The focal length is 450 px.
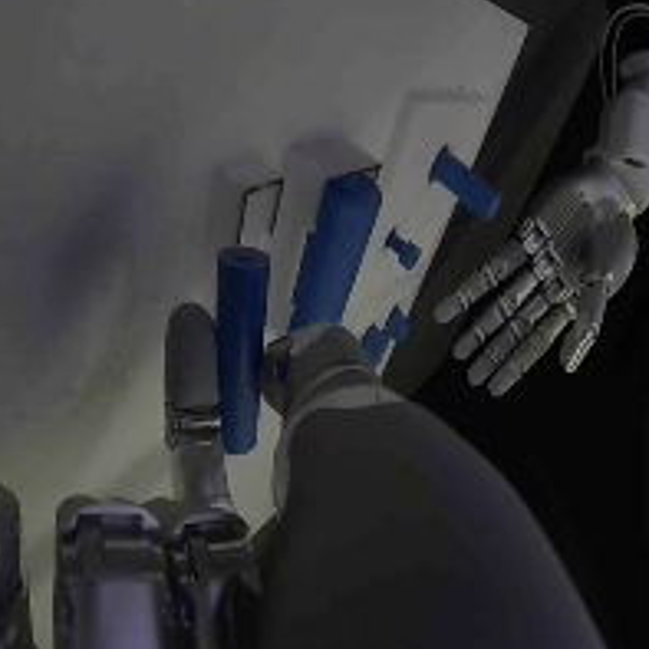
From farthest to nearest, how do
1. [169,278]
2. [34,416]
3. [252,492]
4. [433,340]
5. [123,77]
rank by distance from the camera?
[433,340], [252,492], [169,278], [34,416], [123,77]

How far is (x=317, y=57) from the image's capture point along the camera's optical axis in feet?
0.505

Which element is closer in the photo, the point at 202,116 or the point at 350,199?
the point at 202,116

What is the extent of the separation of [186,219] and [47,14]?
0.230 feet

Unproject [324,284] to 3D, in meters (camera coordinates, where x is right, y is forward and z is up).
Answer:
(0.000, 0.184, 0.013)

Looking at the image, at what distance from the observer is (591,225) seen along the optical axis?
1.209ft

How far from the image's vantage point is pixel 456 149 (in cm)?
31.1

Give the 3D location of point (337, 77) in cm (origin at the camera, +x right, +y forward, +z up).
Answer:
(0.6, 16.9, 7.8)

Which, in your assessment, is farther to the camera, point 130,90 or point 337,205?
point 337,205

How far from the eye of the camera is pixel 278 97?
0.148m

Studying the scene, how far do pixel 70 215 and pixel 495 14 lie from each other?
26.4 cm

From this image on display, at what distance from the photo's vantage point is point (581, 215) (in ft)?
1.213

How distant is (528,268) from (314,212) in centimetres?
28.0

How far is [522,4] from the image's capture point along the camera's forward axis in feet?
0.921

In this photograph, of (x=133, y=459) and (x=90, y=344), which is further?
(x=133, y=459)

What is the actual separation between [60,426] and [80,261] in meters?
0.051

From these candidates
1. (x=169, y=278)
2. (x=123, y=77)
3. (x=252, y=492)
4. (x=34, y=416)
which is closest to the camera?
(x=123, y=77)

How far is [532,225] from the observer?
0.375 metres

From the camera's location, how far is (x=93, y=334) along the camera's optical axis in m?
0.130

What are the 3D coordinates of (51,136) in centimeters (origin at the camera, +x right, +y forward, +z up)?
(-6.2, 9.1, 3.9)

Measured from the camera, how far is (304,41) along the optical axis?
0.145 m

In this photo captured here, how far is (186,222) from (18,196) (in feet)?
0.191

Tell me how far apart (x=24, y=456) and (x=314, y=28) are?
0.152 metres
